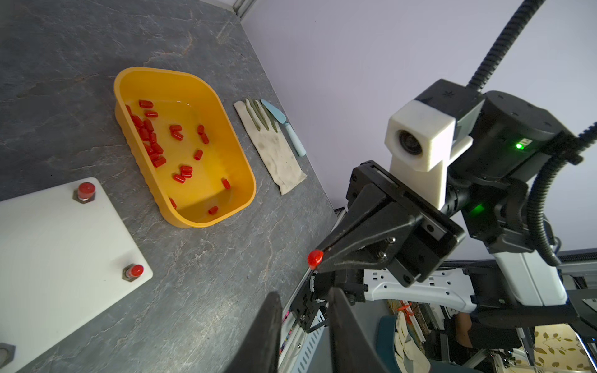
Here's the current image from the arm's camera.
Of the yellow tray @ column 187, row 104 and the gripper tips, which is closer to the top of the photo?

the yellow tray @ column 187, row 104

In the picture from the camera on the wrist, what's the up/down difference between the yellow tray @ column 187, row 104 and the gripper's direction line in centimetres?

up by 3.2 cm

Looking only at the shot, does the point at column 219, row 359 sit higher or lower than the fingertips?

lower

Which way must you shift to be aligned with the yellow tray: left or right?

left

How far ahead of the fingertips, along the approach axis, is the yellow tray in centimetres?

roughly 37.6 cm

